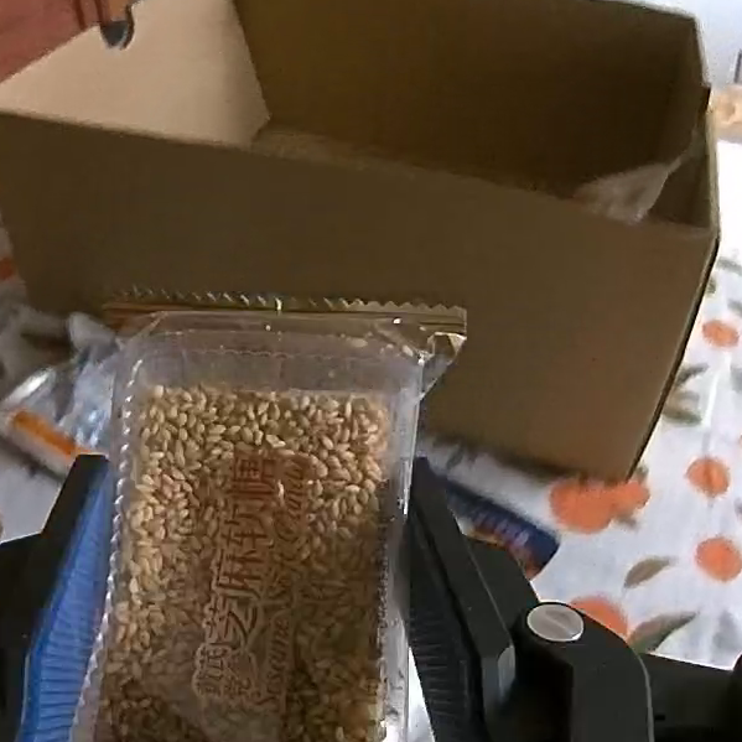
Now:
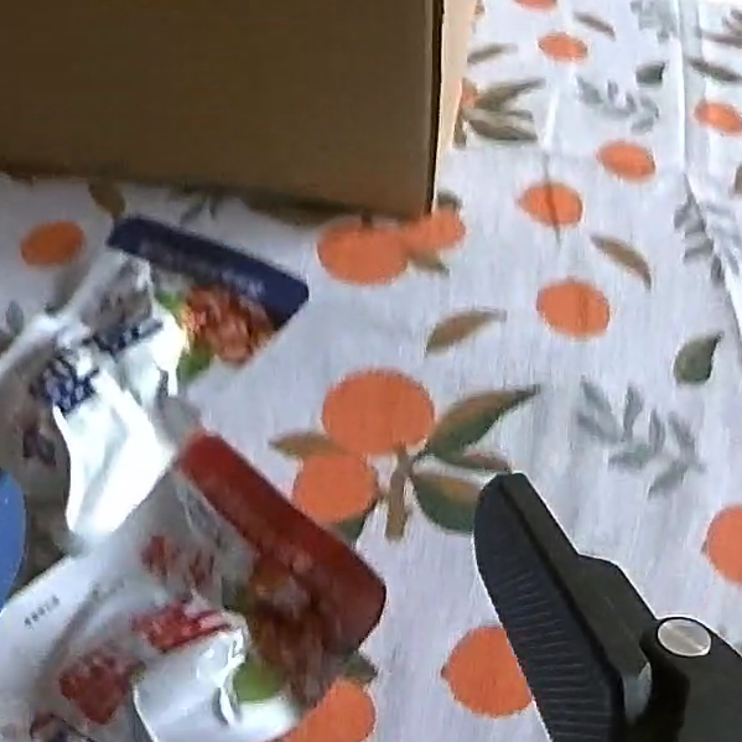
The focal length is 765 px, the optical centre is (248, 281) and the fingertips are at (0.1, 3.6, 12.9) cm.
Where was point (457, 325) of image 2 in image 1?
[645, 568]
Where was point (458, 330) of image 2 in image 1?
[645, 572]
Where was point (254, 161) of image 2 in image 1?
[511, 430]
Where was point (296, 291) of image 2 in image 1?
[551, 541]
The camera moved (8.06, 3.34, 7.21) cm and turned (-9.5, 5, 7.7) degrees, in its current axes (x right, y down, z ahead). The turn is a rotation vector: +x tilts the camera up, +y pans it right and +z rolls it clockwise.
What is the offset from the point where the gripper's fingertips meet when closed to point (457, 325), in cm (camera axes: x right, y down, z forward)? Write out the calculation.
Same point in image 1: (645, 568)
Lens distortion: too large to triangulate
Depth by eye ≈ 19.7 cm
Right of the camera = (x − centre x) × depth / focal length = (457 − 248) × 19.7 / 765 = 5.4 cm
Down from the camera = (y − centre y) × depth / focal length = (325 − 281) × 19.7 / 765 = 1.1 cm
Offset = (right, down, depth) − fingertips = (5.4, 1.1, 19.7) − (0.1, 3.6, 12.9) = (5.3, -2.5, 6.8) cm
Between the fingers? no
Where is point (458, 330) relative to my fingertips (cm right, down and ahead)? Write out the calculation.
Same point in image 1: (645, 572)
Lens distortion: too large to triangulate
Depth by eye ≈ 19.6 cm
Right of the camera = (x − centre x) × depth / focal length = (458 − 248) × 19.6 / 765 = 5.4 cm
Down from the camera = (y − centre y) × depth / focal length = (330 − 281) × 19.6 / 765 = 1.3 cm
Offset = (right, down, depth) − fingertips = (5.4, 1.3, 19.6) − (0.1, 3.6, 12.9) = (5.3, -2.3, 6.7) cm
Between the fingers? no
